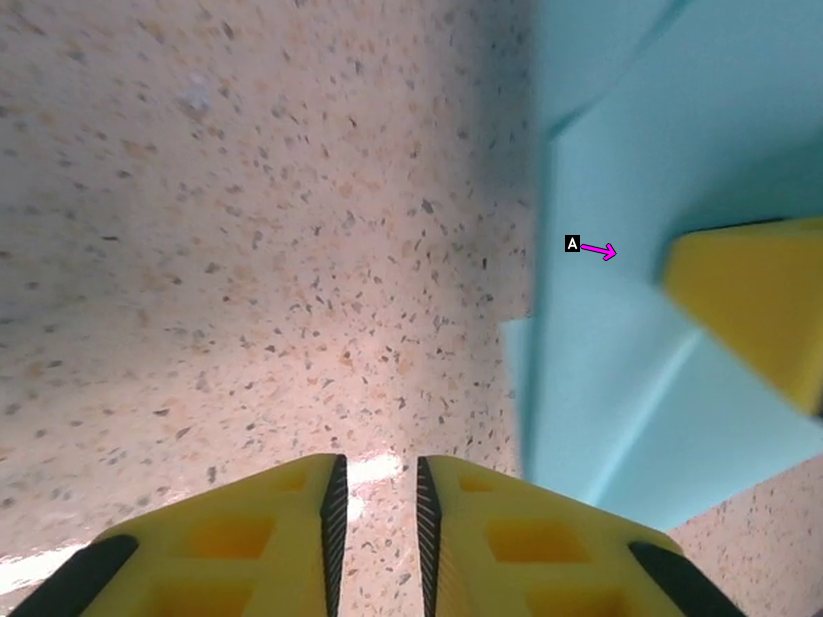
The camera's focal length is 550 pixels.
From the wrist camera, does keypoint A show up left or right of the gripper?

right

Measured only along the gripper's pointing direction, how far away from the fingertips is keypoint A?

5.2 centimetres

